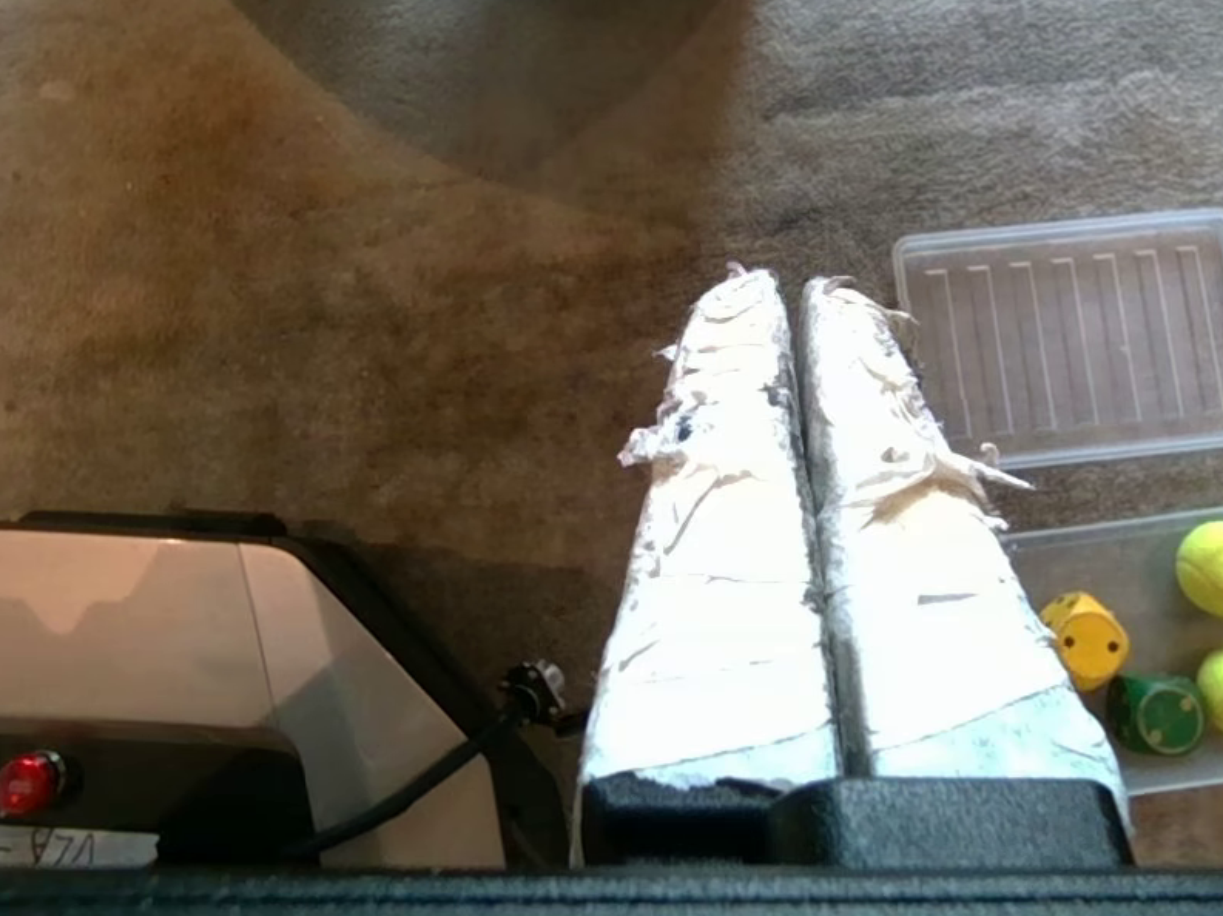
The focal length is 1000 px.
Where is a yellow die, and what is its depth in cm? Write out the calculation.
Position in the image: (1086, 637)
Edges: (1067, 592), (1111, 680)
Span in the image = √((1111 - 1067)² + (680 - 592)²) = 98 px
True span ≈ 6.3 cm
Distance from the camera = focal length · true span / span in the image = 1000 · 6.3 / 98 = 64.3 cm
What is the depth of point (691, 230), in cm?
75.9
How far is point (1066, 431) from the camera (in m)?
0.734
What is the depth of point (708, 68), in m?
0.778
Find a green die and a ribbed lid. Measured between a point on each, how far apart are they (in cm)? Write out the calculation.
Green die: at (1155, 714), depth ≈ 65.9 cm
Ribbed lid: at (1083, 333), depth ≈ 74.5 cm
Gap across the image ≈ 25.8 cm
Depth gap = 74.5 - 65.9 = 8.6 cm
Straight-line distance = √(gap across the image² + depth gap²) = √(25.8² + 8.6²) = 27.2 cm
